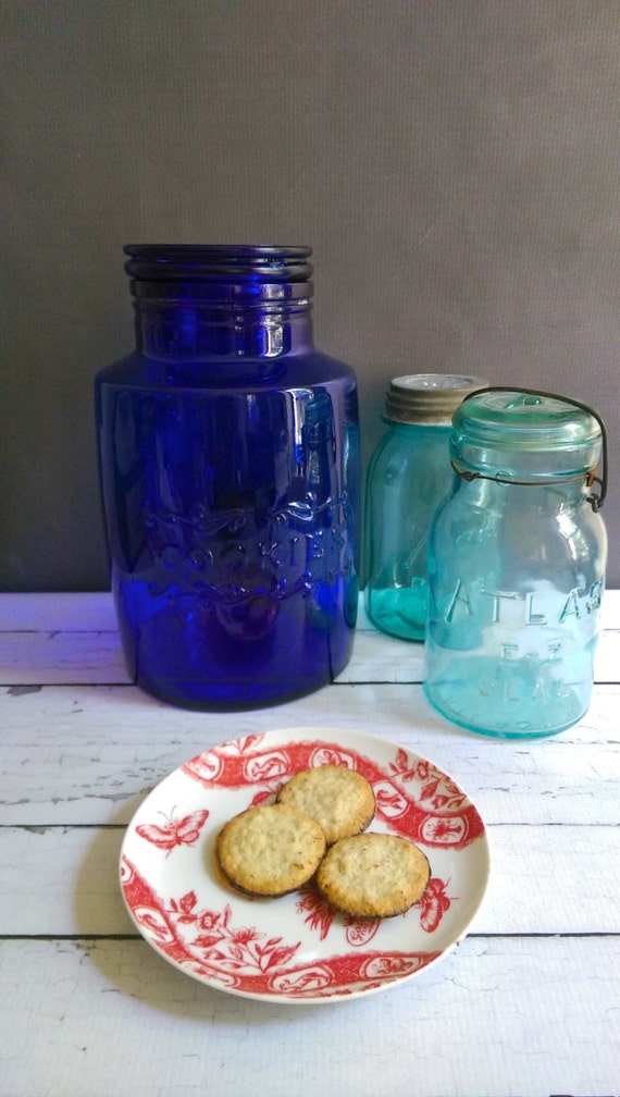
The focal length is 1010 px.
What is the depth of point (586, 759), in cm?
61.6
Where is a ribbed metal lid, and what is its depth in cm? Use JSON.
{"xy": [428, 397], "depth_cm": 68.3}
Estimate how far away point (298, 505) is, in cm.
62.7
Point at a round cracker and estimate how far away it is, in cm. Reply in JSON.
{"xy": [373, 875], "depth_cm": 51.3}
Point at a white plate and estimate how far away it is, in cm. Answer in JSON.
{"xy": [298, 919], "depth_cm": 50.7}
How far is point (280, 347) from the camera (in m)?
0.623
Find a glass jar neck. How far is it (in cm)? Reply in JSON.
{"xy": [220, 303], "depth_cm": 59.2}
